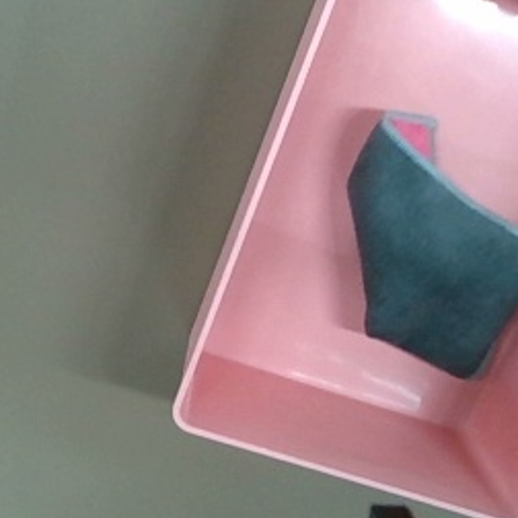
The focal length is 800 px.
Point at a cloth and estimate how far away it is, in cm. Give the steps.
Position in the image: (436, 247)
Opposite edges: (372, 337), (464, 193)
Size in the image = √((464 − 372)² + (337 − 193)²) = 171 px
Real size ≈ 12.2 cm
Distance from the camera = focal length × real size ÷ size in the image = 800 × 12.2 ÷ 171 = 57.1 cm
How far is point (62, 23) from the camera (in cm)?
51.1
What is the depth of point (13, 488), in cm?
60.9
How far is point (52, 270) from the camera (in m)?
0.559
